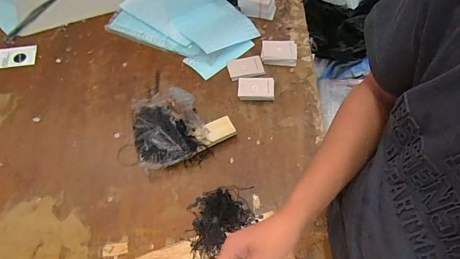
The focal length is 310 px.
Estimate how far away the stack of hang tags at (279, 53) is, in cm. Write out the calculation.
Edge pixels: (260, 53), (297, 53)
Actual size: about 9.1 cm
Size in pixels = 297 - 260 = 37 px
Distance from the camera = focal length * actual size / size in pixels = 310 * 9.1 / 37 = 76.2 cm
